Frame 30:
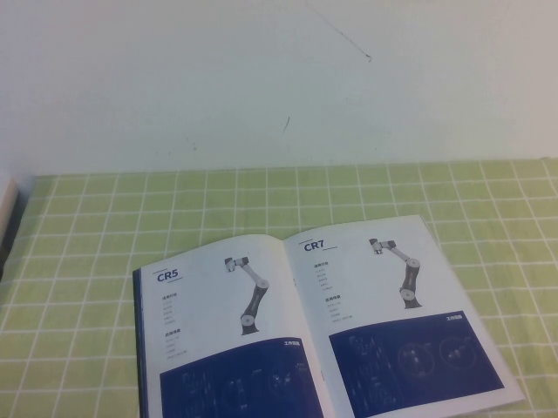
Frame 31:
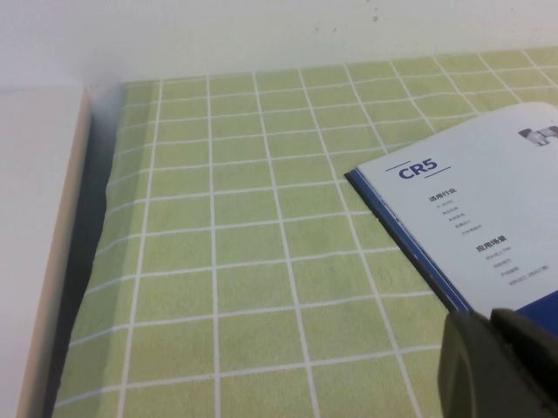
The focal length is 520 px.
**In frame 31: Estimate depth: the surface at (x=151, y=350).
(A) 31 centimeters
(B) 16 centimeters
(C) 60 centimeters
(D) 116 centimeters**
A

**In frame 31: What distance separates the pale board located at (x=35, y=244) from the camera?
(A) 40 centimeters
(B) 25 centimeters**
A

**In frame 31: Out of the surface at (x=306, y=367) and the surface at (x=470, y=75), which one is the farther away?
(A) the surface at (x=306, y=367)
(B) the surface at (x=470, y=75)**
B

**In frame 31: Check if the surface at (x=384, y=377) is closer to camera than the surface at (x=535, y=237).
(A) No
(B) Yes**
B

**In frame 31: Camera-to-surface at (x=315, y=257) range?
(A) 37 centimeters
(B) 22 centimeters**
A

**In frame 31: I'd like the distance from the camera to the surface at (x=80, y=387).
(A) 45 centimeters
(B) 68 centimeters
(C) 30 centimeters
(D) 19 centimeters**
C

